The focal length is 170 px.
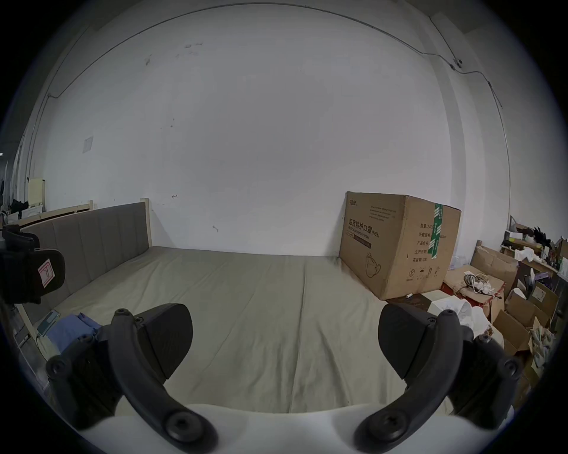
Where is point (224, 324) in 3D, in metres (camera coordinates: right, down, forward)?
(-0.198, 0.324, 0.482)

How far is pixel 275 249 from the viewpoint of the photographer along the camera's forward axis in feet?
3.907

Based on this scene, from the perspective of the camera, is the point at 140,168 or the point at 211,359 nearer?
the point at 211,359

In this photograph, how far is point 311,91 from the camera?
0.956m

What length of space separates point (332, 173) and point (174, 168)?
1.138 metres

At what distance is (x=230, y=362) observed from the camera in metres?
0.337

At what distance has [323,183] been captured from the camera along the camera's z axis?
1.119 metres

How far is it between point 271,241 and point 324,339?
0.801 metres

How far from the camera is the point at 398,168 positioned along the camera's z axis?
111.1cm

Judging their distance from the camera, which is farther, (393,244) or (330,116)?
(330,116)

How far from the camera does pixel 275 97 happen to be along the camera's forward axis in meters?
0.960

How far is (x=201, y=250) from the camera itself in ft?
3.659

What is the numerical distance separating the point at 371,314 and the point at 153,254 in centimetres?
130.8

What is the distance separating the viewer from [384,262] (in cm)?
69.3

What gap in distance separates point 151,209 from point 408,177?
2103mm

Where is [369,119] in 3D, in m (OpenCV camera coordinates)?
(0.654, -0.832, 1.011)

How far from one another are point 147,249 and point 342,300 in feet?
4.445

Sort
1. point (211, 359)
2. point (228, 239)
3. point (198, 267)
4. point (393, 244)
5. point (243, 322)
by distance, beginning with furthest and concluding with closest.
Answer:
point (228, 239) → point (198, 267) → point (393, 244) → point (243, 322) → point (211, 359)

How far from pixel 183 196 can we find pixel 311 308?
108.4cm

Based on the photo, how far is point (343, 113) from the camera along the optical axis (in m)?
1.002

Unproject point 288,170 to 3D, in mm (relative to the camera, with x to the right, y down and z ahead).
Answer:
(31, -384, 1083)

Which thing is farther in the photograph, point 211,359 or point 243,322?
point 243,322

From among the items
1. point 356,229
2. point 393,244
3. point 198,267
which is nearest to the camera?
point 393,244
